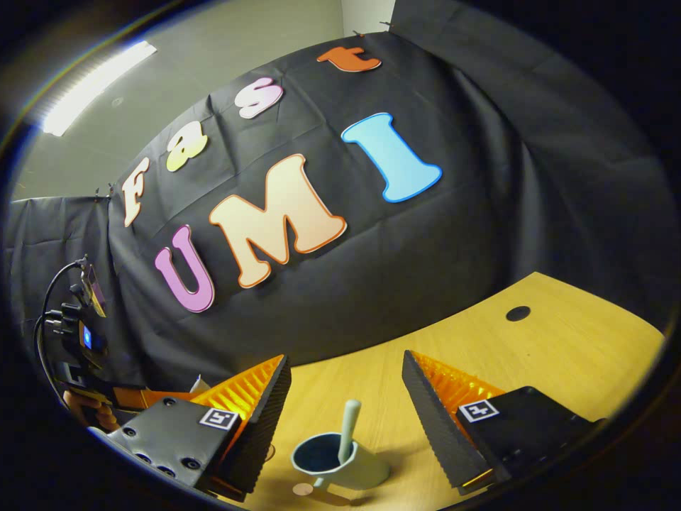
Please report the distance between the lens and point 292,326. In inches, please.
24.9 inches
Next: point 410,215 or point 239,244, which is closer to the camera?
point 410,215
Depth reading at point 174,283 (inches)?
28.0 inches
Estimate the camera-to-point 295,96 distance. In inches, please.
24.6 inches
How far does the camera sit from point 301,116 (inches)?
24.4 inches
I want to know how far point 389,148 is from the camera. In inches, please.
21.8 inches
